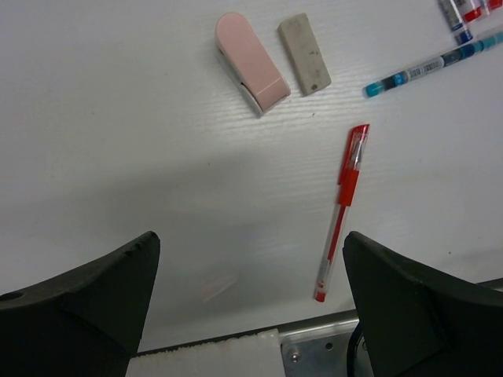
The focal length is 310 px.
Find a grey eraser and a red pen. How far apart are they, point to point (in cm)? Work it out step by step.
Grey eraser: at (295, 31), depth ≈ 21.9 cm
Red pen: at (351, 162), depth ≈ 24.1 cm
Offset in the image plane ≈ 10.3 cm
Depth offset = 24.1 - 21.9 = 2.2 cm
Distance = √(offset in the image plane² + depth offset²) = √(10.3² + 2.2²) = 10.5 cm
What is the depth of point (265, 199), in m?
0.246
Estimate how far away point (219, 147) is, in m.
0.239
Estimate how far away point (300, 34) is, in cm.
22.0
